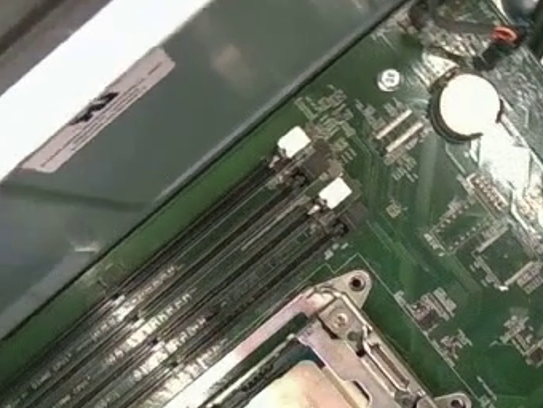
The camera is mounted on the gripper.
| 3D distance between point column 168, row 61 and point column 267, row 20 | 1.2 inches |
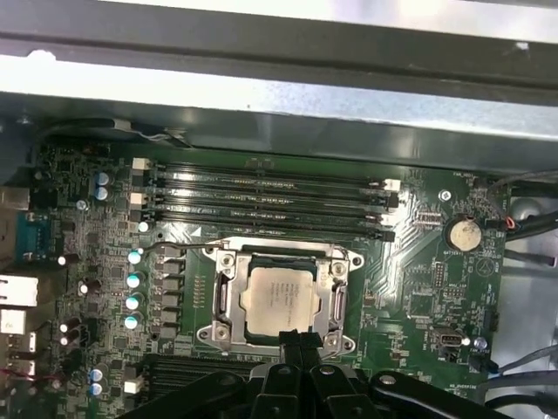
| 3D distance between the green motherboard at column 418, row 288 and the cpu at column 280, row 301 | 3.6 inches |
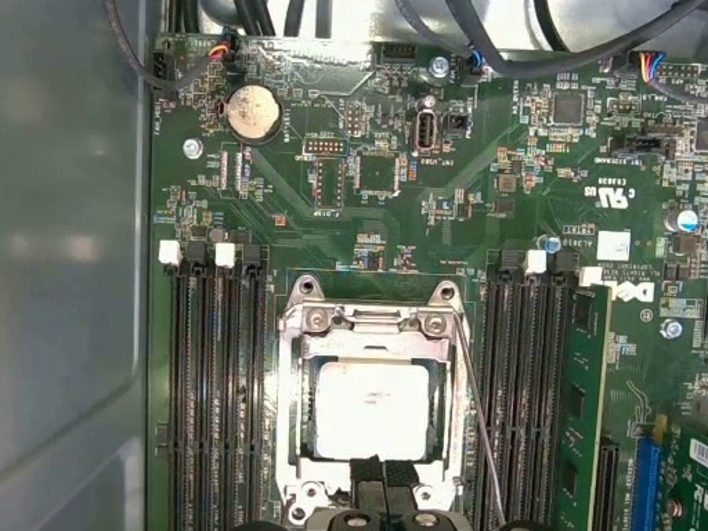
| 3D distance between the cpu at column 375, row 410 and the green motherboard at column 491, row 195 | 3.8 inches |
